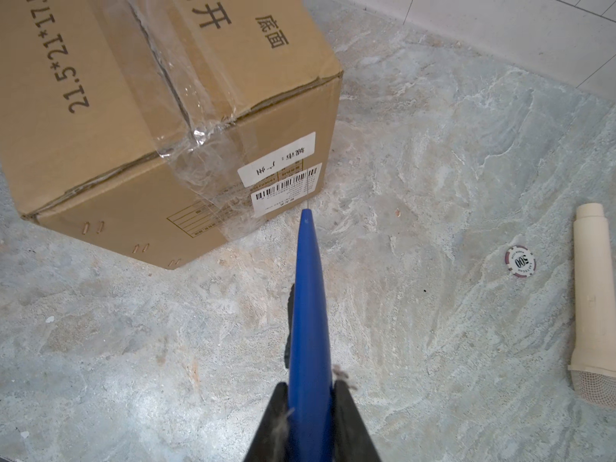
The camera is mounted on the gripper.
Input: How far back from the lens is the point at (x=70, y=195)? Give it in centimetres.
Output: Maybe 14.7 centimetres.
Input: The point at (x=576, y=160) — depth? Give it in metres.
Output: It's 0.401 metres away.
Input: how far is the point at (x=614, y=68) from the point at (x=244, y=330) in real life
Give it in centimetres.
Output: approx 66.2 centimetres
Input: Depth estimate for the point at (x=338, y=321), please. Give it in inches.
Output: About 12.3 inches from the camera.
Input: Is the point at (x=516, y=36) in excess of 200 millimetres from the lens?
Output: yes
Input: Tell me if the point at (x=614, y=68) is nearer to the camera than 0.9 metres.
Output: yes
